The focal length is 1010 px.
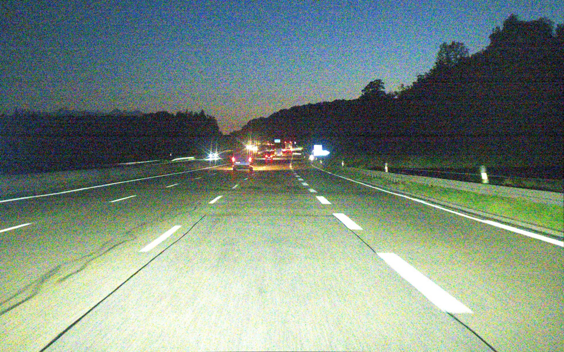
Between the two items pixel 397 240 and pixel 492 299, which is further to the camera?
pixel 397 240

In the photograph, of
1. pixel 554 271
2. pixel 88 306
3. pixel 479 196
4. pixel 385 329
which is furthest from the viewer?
pixel 479 196

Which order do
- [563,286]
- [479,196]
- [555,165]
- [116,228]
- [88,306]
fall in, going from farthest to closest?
[555,165]
[479,196]
[116,228]
[563,286]
[88,306]

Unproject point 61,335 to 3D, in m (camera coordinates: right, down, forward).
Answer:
(-1.90, 1.41, 8.75)

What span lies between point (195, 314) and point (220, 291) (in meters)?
1.80

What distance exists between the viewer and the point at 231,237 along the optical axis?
64.5 feet

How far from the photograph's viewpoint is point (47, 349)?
8.08 meters

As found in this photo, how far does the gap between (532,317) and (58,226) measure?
14767mm

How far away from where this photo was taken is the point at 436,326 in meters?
9.37

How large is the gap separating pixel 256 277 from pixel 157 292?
1875mm

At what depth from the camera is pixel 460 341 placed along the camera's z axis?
8.70m

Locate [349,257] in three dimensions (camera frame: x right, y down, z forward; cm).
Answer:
(111, 135, 1611)

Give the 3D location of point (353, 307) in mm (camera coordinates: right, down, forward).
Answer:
(775, 1411, 10574)

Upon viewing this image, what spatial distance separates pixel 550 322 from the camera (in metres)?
9.78

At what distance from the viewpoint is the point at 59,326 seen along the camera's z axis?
9.25m

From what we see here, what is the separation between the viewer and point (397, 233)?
69.4 feet

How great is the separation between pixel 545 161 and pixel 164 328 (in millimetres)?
65511

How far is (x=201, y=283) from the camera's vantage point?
495 inches

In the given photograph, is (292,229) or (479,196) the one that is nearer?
(292,229)

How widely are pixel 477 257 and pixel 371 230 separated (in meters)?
5.84

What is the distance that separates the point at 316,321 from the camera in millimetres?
9662

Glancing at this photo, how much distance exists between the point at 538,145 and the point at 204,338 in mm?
66120

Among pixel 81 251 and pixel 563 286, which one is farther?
pixel 81 251
